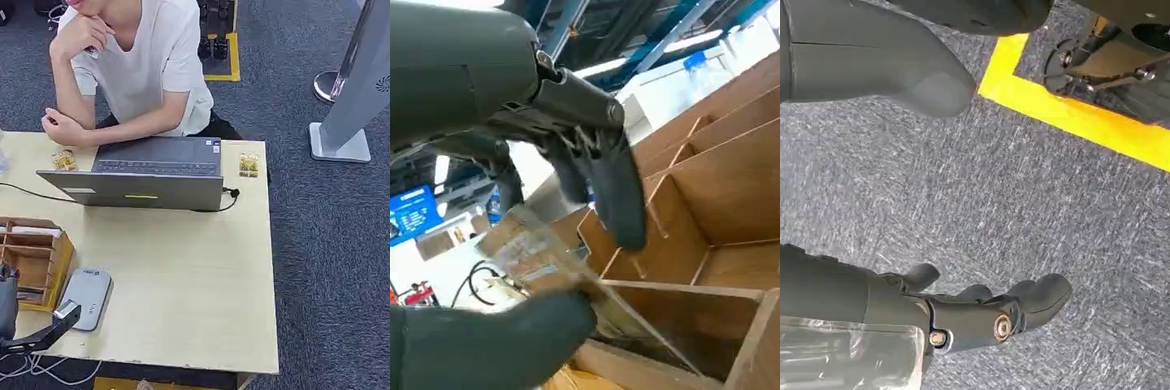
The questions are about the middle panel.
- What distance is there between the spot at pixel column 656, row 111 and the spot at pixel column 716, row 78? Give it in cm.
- They're about 9.3 cm apart.
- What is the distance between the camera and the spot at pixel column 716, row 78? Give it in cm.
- It's 48.3 cm away.
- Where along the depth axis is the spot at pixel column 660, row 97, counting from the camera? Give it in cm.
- Looks like 52.9 cm.
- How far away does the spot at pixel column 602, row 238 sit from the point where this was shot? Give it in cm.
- The spot at pixel column 602, row 238 sits about 30.2 cm away.
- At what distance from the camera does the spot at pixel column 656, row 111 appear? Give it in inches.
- The depth is 20.6 in.
